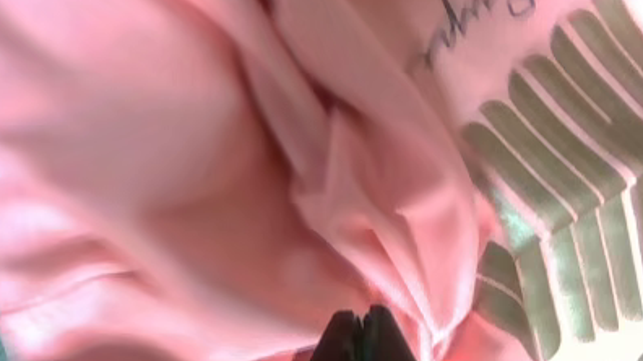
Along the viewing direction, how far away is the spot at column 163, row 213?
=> 6.2 in from the camera.
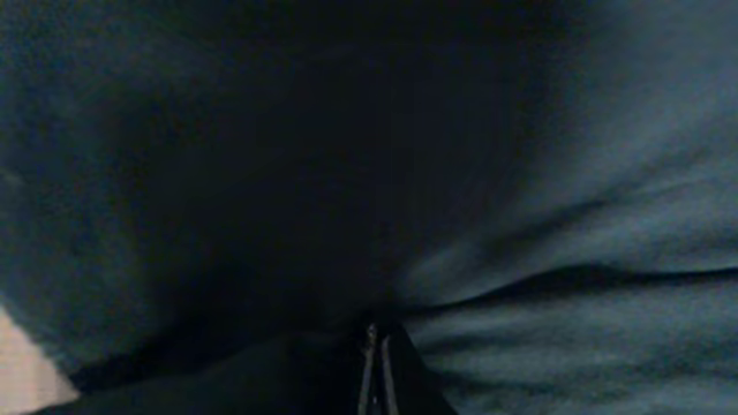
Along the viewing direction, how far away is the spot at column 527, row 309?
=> 4.3 in from the camera.
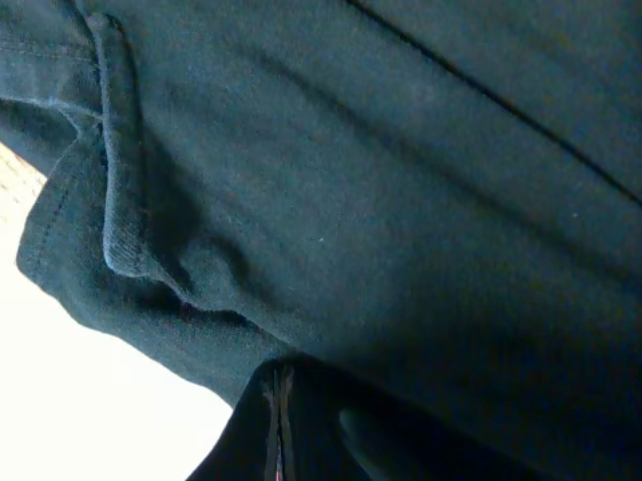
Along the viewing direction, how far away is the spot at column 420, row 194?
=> 3.4 in from the camera.
